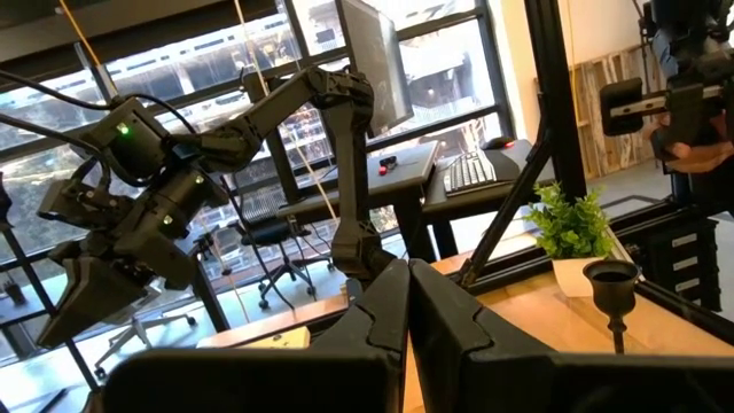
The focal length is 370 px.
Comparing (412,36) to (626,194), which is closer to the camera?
(626,194)

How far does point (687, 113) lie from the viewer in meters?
0.335

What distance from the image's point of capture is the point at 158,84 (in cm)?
299.0

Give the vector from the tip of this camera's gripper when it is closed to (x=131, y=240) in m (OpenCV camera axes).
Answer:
(-0.225, 0.008, 0.222)

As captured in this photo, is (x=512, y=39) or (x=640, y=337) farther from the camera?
(x=512, y=39)

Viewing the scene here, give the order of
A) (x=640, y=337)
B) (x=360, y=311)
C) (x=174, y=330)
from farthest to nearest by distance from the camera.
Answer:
(x=174, y=330), (x=640, y=337), (x=360, y=311)

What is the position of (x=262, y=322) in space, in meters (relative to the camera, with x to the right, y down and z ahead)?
(-0.224, 0.233, 0.766)

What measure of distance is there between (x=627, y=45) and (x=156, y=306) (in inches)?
175.23

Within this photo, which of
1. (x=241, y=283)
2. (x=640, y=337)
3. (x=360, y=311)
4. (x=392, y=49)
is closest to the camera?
(x=360, y=311)

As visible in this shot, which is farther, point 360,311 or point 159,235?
point 159,235

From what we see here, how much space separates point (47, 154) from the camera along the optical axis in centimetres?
292.7

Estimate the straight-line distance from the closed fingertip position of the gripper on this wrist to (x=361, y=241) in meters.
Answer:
0.490

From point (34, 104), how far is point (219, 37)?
1504 millimetres

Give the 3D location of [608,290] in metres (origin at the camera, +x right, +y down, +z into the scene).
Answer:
(0.153, 0.052, 0.238)

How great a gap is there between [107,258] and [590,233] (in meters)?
0.573

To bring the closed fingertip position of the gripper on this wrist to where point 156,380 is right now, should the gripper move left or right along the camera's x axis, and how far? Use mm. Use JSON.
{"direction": "left", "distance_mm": 31}

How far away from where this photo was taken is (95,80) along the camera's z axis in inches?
112.60

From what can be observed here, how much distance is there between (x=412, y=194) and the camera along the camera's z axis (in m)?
1.005

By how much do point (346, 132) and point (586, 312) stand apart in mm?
444

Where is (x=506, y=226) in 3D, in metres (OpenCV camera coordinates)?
(0.224, 0.027, 0.611)

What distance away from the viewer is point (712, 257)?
64.7 centimetres

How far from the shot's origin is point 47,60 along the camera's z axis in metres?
2.805

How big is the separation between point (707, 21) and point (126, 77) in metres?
3.566

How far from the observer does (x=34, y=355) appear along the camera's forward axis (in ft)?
10.434

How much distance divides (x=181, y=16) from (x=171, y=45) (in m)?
0.236

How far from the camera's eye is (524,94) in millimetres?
3182

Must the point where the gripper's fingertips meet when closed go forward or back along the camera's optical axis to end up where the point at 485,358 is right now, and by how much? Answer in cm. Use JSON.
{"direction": "back", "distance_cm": 5.5}
